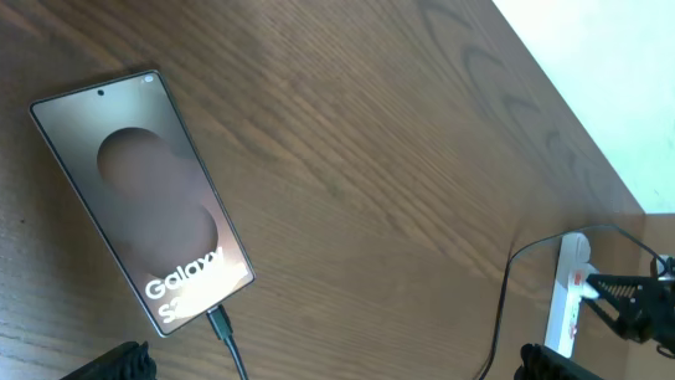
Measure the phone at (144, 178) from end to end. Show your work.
True span: about 15.8 cm
Edge pixels: (90, 86), (217, 303)
Span in pixels = sqrt((217 - 90)^2 + (303 - 86)^2) = 251 px
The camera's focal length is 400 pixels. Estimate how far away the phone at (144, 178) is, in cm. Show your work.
Depth = focal length * true span / span in pixels = 400 * 15.8 / 251 = 25.2 cm
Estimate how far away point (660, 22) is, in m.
0.506
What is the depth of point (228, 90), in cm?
30.2
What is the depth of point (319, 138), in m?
0.358
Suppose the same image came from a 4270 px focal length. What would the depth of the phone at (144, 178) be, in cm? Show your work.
Depth = focal length * true span / span in pixels = 4270 * 15.8 / 251 = 268.8 cm
